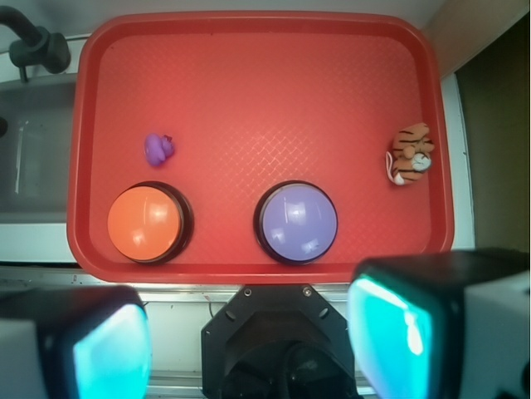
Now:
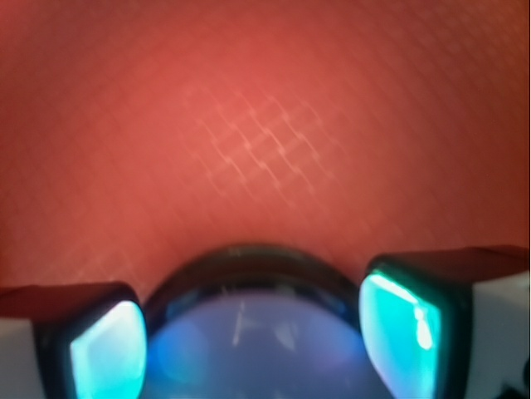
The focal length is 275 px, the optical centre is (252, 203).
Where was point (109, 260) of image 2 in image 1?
[247, 204]
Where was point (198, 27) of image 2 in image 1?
[263, 129]
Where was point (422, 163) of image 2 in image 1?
[338, 159]
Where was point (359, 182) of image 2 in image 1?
[319, 168]
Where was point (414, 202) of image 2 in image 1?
[337, 171]
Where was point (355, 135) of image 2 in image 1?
[315, 155]
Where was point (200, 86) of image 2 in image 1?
[267, 147]
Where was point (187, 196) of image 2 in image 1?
[268, 180]
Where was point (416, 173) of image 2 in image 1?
[336, 163]
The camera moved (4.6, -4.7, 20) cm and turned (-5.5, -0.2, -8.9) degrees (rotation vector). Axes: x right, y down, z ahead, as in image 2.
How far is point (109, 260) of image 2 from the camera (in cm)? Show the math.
Match in image 1: (247, 204)
Lens distortion: small
Corrected for the turn = (247, 204) rotated by (5.5, 0.2, 8.9) degrees = (250, 177)
Parallax in x = 250 - 109 = 141 px
Pixels from centre = 250 - 252 = -2 px
Depth = (focal length × move right - pixels from centre × move ahead) / parallax = (275 × 4.6 - (-2) × 20) / 141 = (1265 - (-40)) / 141 = 1305 / 141 = 9.3 cm
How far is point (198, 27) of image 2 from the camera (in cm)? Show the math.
Match in image 1: (263, 129)
Lens distortion: too large to triangulate
Depth by eye ≈ 8.8 cm
